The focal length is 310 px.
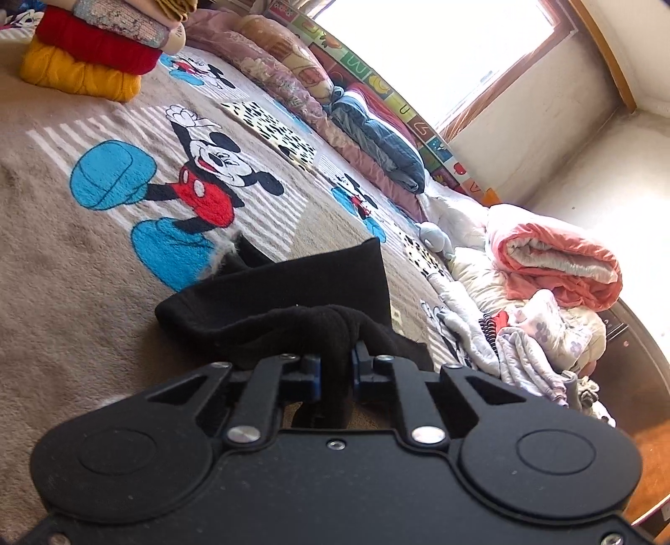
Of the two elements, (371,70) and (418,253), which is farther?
(371,70)

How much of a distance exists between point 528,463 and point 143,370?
185 millimetres

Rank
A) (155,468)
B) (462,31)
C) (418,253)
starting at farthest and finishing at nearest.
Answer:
(462,31), (418,253), (155,468)

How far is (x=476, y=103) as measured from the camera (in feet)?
5.004

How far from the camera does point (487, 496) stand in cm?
3.9

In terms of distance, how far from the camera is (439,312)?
0.657 metres

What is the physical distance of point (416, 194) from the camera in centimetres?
134.6

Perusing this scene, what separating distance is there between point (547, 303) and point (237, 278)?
88.9cm

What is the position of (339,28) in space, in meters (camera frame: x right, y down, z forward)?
(0.017, -1.341, 1.347)

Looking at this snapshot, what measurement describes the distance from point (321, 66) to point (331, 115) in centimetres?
38.8

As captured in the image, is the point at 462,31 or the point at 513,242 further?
the point at 462,31

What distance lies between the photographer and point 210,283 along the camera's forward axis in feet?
0.645

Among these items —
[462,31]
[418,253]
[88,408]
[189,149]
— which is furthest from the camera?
[462,31]

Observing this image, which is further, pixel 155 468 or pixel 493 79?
pixel 493 79

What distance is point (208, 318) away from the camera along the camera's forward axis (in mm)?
185

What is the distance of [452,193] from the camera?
161.8cm

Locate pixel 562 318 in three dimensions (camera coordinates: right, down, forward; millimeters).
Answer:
(681, 145, 751)

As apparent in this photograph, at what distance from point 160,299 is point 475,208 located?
1.528 meters

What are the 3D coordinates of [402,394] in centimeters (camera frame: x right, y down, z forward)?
(1.8, 3.3, 7.8)

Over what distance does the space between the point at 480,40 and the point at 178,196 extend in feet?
6.569

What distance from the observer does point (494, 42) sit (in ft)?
4.445

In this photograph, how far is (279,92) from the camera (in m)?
1.078

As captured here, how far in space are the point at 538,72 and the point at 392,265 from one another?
6.055ft
